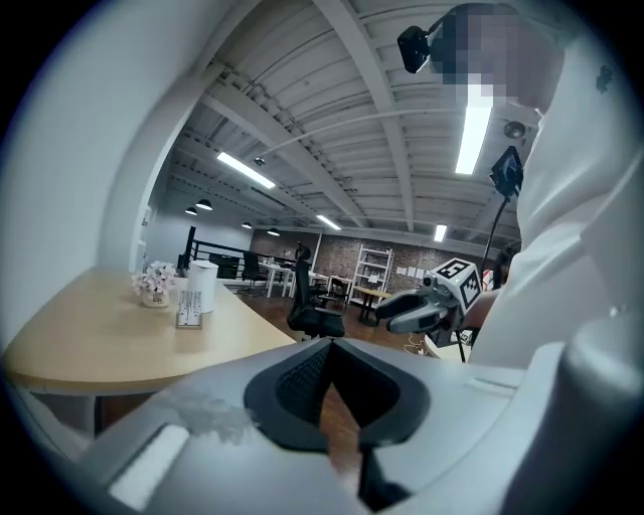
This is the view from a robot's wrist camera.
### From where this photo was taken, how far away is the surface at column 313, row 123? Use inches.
68.0

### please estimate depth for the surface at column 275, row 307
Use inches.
112.4

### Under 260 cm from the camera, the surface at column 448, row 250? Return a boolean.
False

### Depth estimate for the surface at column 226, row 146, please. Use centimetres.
224.8

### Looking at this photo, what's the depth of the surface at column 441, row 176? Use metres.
2.077

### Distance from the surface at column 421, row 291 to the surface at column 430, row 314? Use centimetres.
7.4

